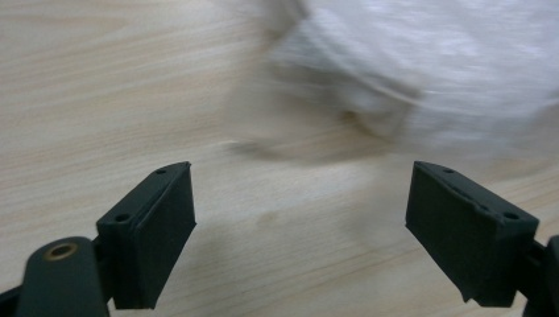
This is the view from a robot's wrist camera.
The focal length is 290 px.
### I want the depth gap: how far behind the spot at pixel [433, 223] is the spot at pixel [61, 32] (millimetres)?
I'd say 83 mm.

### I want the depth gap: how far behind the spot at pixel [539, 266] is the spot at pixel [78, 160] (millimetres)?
I'd say 72 mm.

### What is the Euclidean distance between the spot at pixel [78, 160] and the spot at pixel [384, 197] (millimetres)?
That's roughly 143 mm.

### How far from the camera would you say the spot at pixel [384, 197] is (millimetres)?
Roughly 133 mm from the viewpoint.

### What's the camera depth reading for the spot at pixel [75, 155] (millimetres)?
It's 133 mm away.

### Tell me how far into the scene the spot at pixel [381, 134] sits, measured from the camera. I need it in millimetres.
Maybe 148 mm.

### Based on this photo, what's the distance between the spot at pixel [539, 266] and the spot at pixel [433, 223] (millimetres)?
The distance is about 25 mm.

